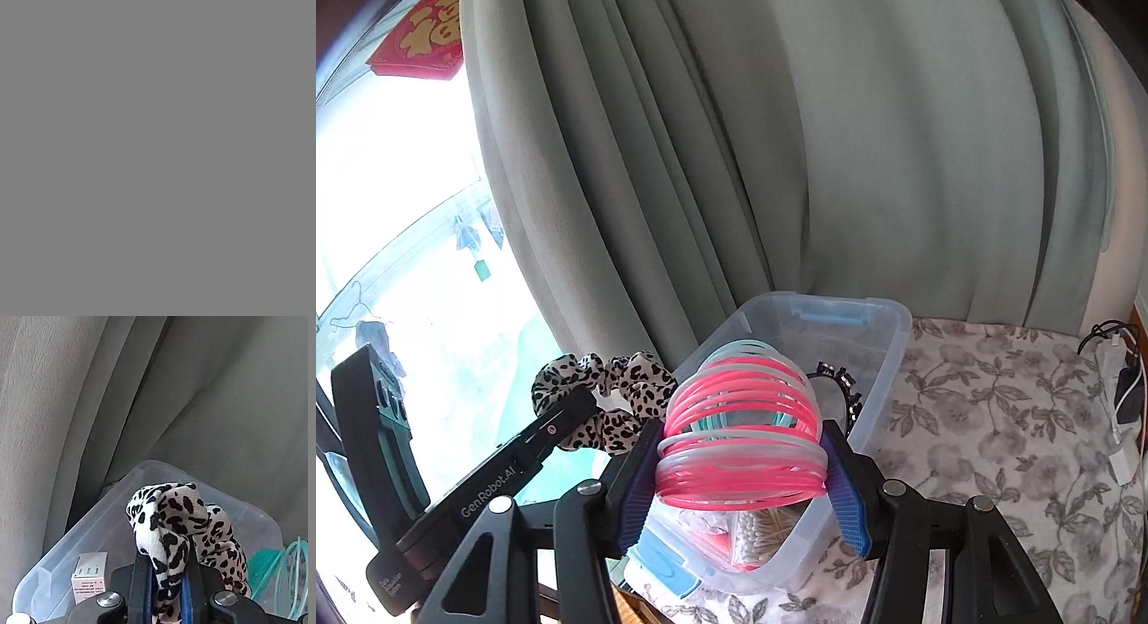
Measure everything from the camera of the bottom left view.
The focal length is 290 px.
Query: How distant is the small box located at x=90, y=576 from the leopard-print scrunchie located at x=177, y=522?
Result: The vector from the leopard-print scrunchie located at x=177, y=522 to the small box located at x=90, y=576 has a length of 11.0 centimetres.
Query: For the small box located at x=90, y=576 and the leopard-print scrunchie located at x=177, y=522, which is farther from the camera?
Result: Of the small box located at x=90, y=576 and the leopard-print scrunchie located at x=177, y=522, the one sitting further away is the small box.
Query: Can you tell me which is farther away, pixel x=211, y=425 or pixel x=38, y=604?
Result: Ranking pixel x=211, y=425 and pixel x=38, y=604 by depth, the farther comes out as pixel x=211, y=425.
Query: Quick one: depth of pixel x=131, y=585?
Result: The range from the camera to pixel x=131, y=585 is 8.4 centimetres.
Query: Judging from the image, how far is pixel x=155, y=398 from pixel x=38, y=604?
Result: The Euclidean distance from pixel x=155, y=398 to pixel x=38, y=604 measures 41.6 centimetres.
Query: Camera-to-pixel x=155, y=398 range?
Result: The picture puts pixel x=155, y=398 at a depth of 51.2 centimetres.
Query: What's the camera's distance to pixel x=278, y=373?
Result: Pixel x=278, y=373 appears at a camera distance of 42.8 centimetres.
